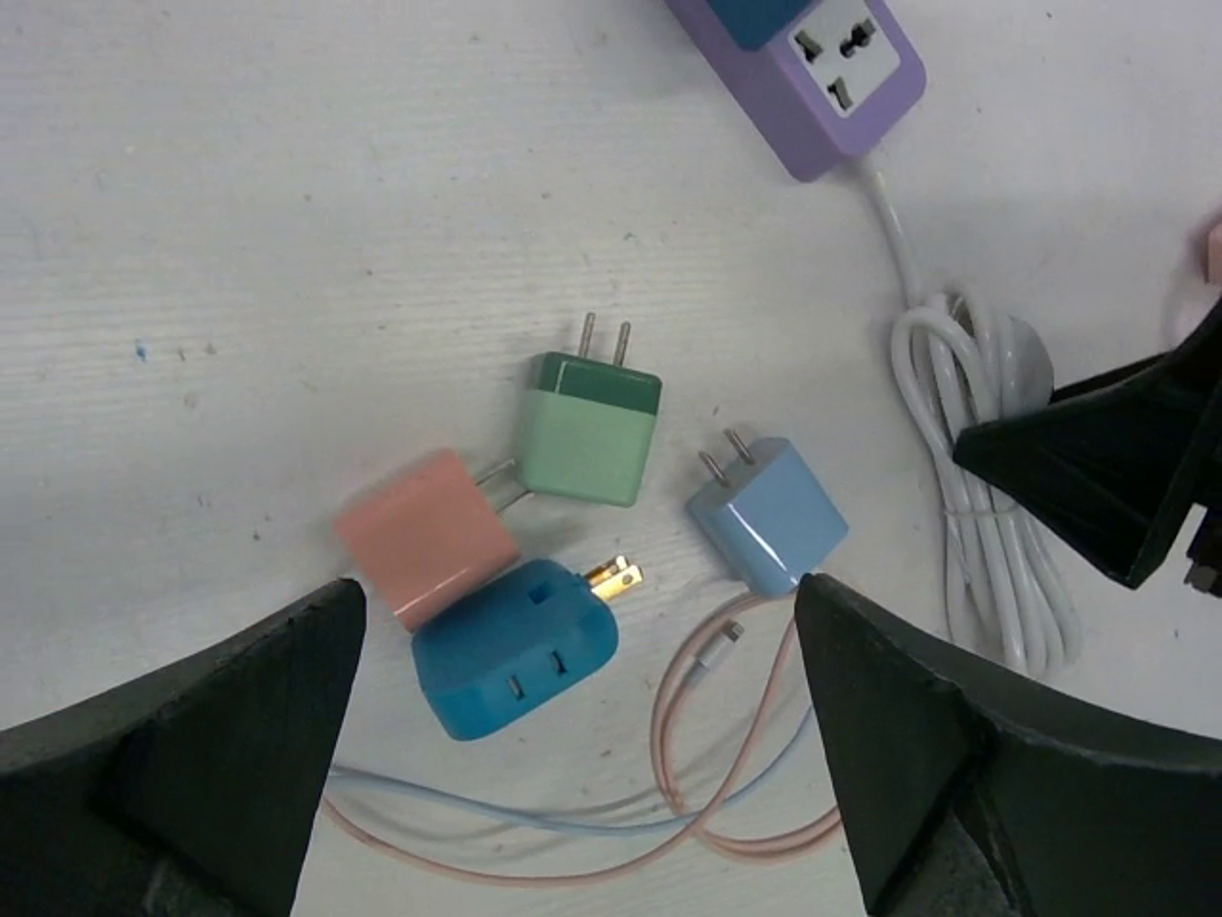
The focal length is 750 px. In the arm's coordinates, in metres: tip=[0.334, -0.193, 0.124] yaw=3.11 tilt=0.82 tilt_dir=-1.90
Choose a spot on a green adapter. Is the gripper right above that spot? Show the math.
Green adapter: pixel (592, 430)
Spot straight below the gripper: (506, 525)
Offset right in the picture ≈ 0.027 m
Offset up in the picture ≈ 0.030 m
Picture right, in the arm's axes = (cos(yaw), sin(yaw)) = (cos(3.11), sin(3.11)) = (-1.000, 0.032)
Picture up, in the arm's axes = (-sin(yaw), cos(yaw)) = (-0.032, -1.000)
Move = offset right × picture right + offset up × picture up = 0.027 × (-1.000, 0.032) + 0.030 × (-0.032, -1.000) = (-0.028, -0.029) m
New position = tip + move = (0.334, -0.193) + (-0.028, -0.029) = (0.306, -0.222) m
Distance to move = √((-0.028)² + (-0.029)²) = 0.040 m
Lined up (within 0.02 m)? 0.040 ≥ 0.02, so no
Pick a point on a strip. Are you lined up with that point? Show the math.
Strip: pixel (825, 81)
Spot straight below the gripper: (506, 525)
Offset right in the picture ≈ 0.107 m
Offset up in the picture ≈ 0.148 m
Picture right, in the arm's axes = (cos(yaw), sin(yaw)) = (cos(3.11), sin(3.11)) = (-1.000, 0.032)
Picture up, in the arm's axes = (-sin(yaw), cos(yaw)) = (-0.032, -1.000)
Move = offset right × picture right + offset up × picture up = 0.107 × (-1.000, 0.032) + 0.148 × (-0.032, -1.000) = (-0.112, -0.145) m
New position = tip + move = (0.334, -0.193) + (-0.112, -0.145) = (0.222, -0.338) m
Distance to move = √((-0.112)² + (-0.145)²) = 0.183 m
Lined up (within 0.02 m)? 0.183 ≥ 0.02, so no
